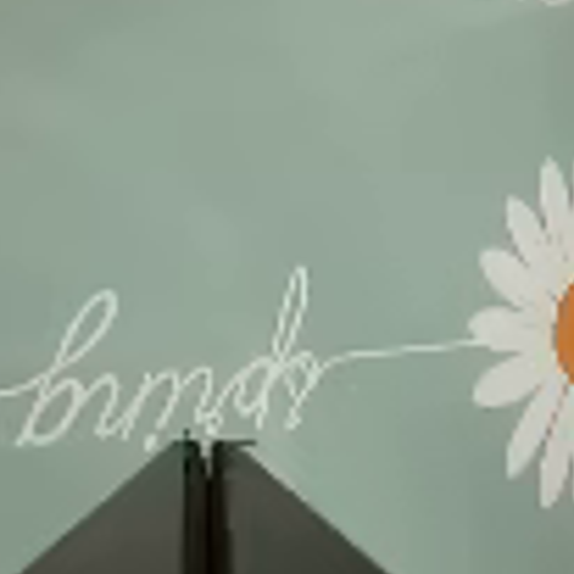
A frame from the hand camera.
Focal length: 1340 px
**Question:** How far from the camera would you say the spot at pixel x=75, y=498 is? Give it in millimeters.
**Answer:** Approximately 331 millimeters

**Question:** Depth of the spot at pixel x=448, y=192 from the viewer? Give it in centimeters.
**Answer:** Approximately 42.0 centimeters

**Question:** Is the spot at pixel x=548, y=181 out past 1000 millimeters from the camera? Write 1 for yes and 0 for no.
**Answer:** 0

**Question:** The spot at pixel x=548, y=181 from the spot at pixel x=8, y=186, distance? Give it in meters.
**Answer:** Approximately 0.203 meters

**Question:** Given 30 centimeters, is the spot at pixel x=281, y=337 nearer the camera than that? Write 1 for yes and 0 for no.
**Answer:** 0

